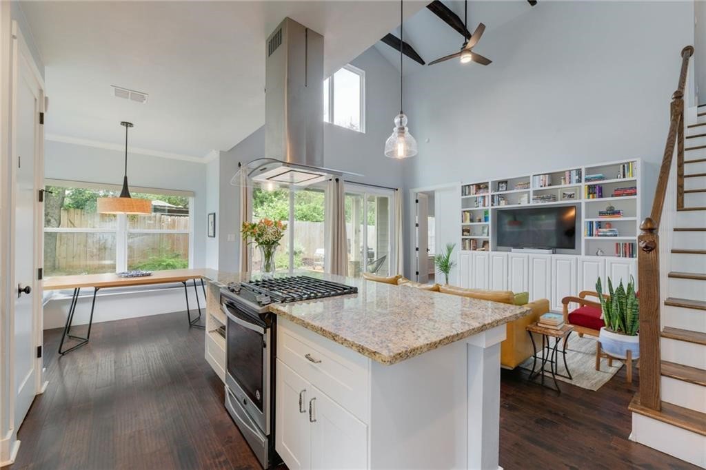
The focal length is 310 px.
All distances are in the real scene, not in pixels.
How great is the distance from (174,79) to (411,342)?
301 centimetres

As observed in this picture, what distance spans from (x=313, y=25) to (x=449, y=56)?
268 centimetres

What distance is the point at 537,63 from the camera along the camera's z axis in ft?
17.2

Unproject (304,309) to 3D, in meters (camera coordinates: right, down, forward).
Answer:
(-0.25, 0.38, 1.57)

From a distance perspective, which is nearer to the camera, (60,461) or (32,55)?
(60,461)

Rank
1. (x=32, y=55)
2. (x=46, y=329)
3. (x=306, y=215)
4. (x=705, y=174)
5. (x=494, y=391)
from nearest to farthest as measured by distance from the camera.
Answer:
(x=494, y=391) → (x=32, y=55) → (x=705, y=174) → (x=46, y=329) → (x=306, y=215)

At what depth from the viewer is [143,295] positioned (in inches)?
187

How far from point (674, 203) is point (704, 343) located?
4.17 feet

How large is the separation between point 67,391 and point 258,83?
3063mm

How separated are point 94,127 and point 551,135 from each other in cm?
670

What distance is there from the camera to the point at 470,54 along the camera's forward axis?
3.86m

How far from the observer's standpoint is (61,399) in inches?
93.7

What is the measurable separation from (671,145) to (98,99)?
5086 mm

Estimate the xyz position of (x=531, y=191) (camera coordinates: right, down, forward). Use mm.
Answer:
(3007, -724, 5168)

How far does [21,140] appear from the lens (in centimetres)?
195

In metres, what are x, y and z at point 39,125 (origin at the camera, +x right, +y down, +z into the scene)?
(-2.41, -0.84, 2.36)

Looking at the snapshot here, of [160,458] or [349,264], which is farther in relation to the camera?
[349,264]

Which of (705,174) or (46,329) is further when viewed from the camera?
(46,329)

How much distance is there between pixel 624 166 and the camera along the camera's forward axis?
168 inches

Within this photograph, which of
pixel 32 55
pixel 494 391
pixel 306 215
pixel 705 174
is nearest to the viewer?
pixel 494 391

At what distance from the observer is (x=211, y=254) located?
5.27m

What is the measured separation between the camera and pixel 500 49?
18.5 ft

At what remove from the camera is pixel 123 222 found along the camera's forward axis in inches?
189
